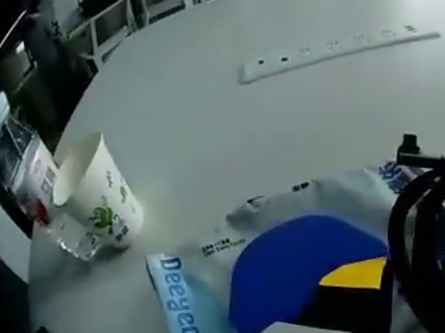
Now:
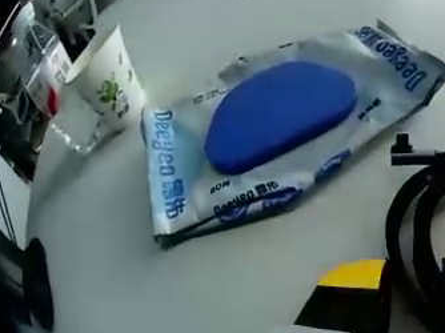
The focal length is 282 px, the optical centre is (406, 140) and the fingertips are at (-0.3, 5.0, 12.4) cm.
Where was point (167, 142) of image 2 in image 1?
[182, 299]
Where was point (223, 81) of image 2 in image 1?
[233, 229]
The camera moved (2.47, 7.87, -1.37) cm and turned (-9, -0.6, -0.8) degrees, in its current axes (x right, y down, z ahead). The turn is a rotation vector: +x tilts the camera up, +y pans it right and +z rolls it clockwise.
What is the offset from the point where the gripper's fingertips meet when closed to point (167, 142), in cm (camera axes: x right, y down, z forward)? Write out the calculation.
Match in image 1: (182, 299)
Lens distortion: too large to triangulate
Depth by eye ~ 14.4 cm
Right of the camera ~ -16.8 cm
Down from the camera ~ 0.2 cm
From the fingertips = (right, down, depth) - fingertips = (-16.8, 0.2, 14.4) - (-0.3, 5.0, 12.4) = (-16.5, -4.8, 2.0) cm
Would closing now pinch that exact spot? no
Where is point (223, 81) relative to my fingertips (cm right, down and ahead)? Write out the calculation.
Match in image 1: (233, 229)
Lens distortion: too large to triangulate
Depth by eye ~ 18.4 cm
Right of the camera ~ -14.4 cm
Down from the camera ~ -4.6 cm
From the fingertips = (right, down, depth) - fingertips = (-14.4, -4.6, 18.4) - (-0.3, 5.0, 12.4) = (-14.1, -9.6, 6.0) cm
Would closing now pinch that exact spot? no
